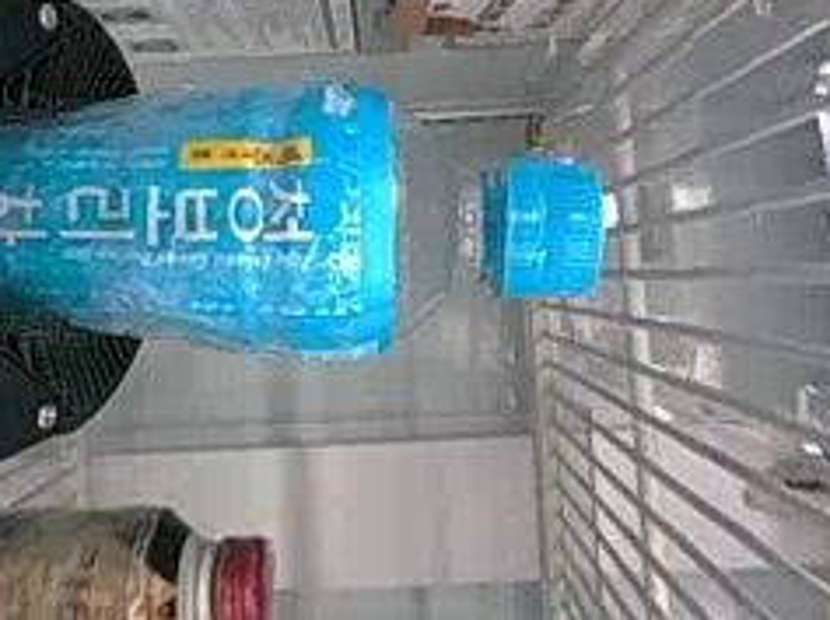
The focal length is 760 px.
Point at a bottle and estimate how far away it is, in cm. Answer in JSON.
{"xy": [253, 218], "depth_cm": 12.4}
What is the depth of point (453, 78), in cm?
37.1
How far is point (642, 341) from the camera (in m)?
0.281
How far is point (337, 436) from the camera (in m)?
0.465
